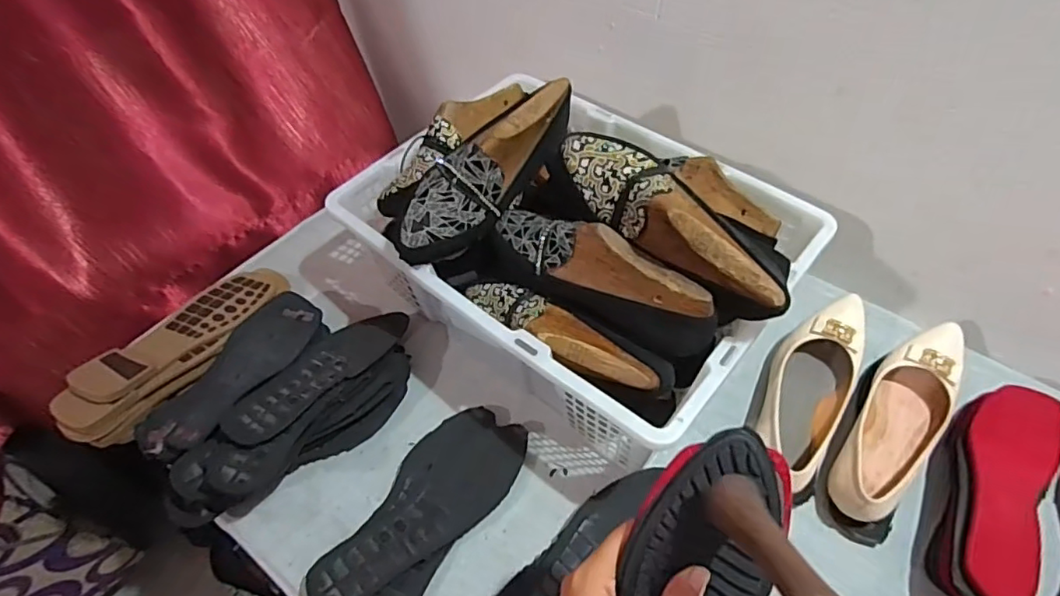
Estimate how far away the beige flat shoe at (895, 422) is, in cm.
60.4
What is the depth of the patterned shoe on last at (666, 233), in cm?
52.1
